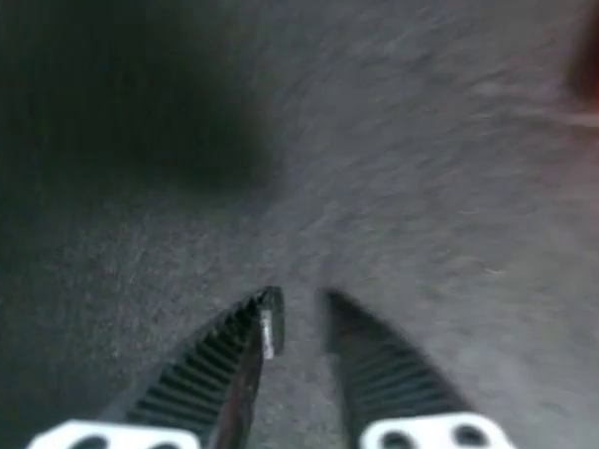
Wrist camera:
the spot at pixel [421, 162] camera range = 17.1 centimeters
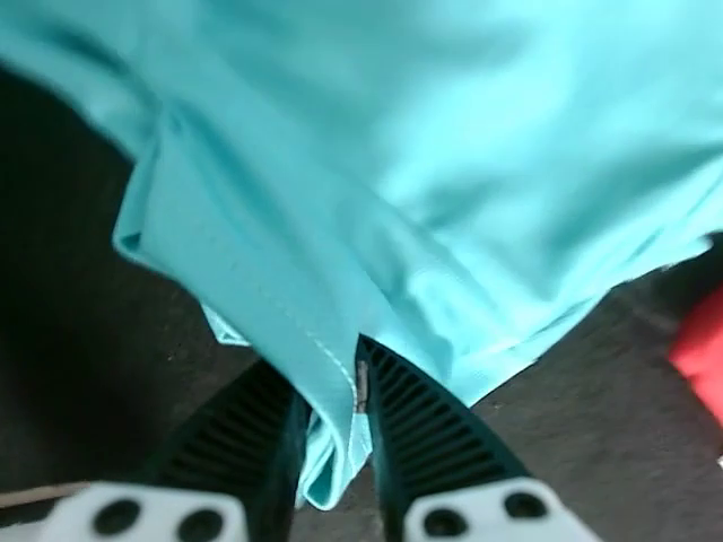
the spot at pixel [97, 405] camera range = 19.8 centimeters
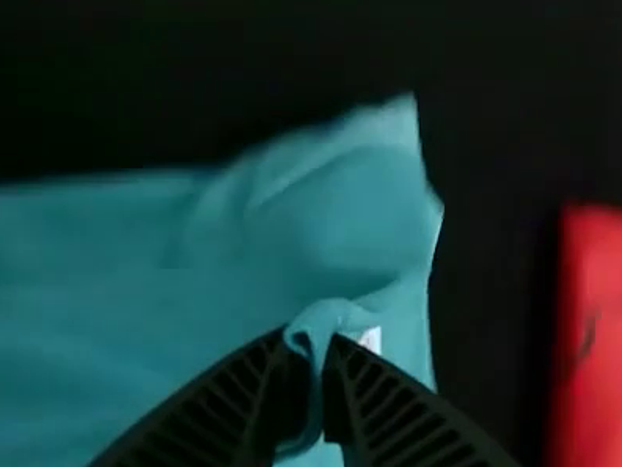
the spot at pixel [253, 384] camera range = 11.8 centimeters
